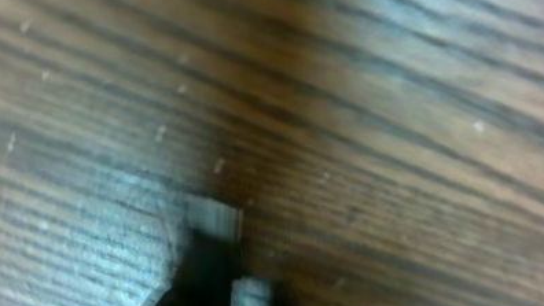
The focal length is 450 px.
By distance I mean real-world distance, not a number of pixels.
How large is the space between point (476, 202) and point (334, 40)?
4.2cm

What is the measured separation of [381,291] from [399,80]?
4.5cm

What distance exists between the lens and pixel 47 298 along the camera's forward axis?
0.321 ft

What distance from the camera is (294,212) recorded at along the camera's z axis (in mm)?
91

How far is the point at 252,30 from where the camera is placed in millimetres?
81

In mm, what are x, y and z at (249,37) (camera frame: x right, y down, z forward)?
(-4, -21, 81)

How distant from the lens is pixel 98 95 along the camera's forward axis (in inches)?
3.31

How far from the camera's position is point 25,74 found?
8.3 cm

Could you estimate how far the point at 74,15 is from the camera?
80 mm

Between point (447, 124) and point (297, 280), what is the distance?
0.143ft

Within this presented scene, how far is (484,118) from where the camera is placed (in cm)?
8.5

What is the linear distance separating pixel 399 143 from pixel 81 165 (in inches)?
2.48

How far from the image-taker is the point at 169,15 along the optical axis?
80mm

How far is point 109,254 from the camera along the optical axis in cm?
9.4

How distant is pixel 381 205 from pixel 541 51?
39 millimetres

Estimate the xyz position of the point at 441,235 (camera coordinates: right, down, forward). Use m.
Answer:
(0.034, 0.017, 0.093)

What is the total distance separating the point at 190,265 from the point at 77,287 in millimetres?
27

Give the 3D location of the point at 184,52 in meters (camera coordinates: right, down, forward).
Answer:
(-0.016, -0.019, 0.082)
